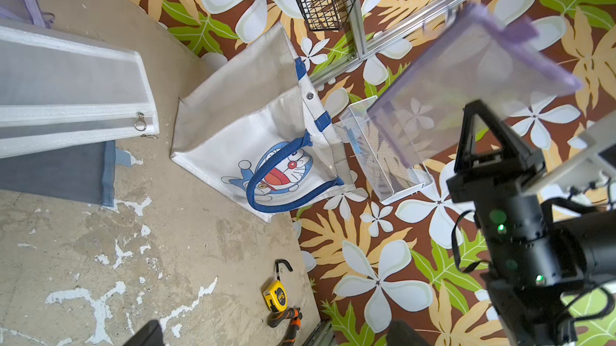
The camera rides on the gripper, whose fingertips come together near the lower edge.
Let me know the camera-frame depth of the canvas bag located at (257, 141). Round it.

Looks like 41 centimeters.

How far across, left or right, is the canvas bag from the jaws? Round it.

3 centimeters left, more or less.

